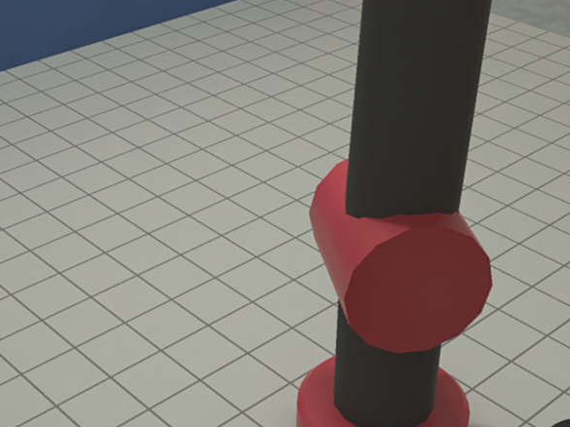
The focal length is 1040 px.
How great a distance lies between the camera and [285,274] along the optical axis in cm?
88.8

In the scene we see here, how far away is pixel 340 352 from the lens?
66.7 cm

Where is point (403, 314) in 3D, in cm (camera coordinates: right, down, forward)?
(6.9, 5.9, 60.5)

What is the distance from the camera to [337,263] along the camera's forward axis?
1.995 feet

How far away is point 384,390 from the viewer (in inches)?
25.78

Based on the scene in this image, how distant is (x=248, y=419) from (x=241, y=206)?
0.968ft

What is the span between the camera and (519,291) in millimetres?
871

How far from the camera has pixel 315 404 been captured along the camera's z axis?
696 mm

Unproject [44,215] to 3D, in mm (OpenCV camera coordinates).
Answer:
(-224, 2, 964)

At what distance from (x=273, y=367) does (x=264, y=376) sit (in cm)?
1.3

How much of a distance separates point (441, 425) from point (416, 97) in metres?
0.24

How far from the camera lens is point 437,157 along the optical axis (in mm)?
571

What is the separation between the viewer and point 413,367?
2.124ft

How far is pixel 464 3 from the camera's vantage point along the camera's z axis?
1.729 feet

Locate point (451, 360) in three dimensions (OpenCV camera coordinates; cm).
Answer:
(12.7, 11.2, 79.3)
